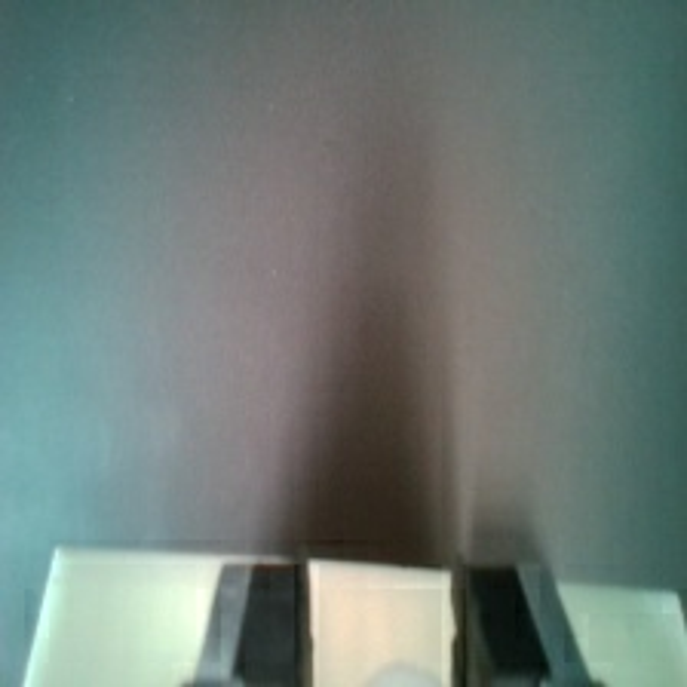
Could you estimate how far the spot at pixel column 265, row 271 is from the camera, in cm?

15.5 cm

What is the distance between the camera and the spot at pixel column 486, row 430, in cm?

16.7 cm

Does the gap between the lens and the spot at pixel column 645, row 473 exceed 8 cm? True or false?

true

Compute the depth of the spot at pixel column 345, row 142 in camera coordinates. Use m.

0.149 m

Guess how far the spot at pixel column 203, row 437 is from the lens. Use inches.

6.5 in

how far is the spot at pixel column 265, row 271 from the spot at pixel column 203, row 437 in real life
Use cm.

3.9 cm

